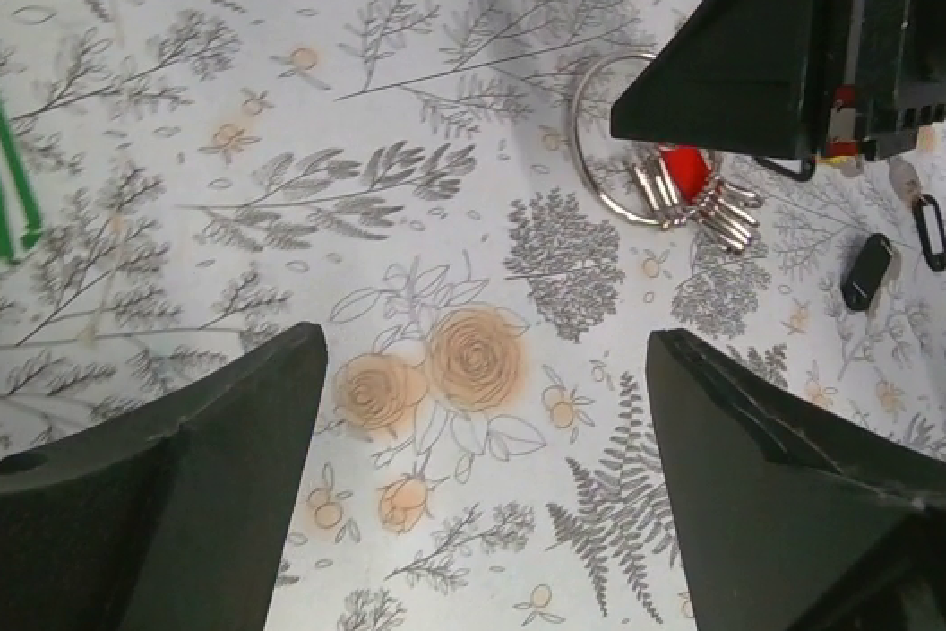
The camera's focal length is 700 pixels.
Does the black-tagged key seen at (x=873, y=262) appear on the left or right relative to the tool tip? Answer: right
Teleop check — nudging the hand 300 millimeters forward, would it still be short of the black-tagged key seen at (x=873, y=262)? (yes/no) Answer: no
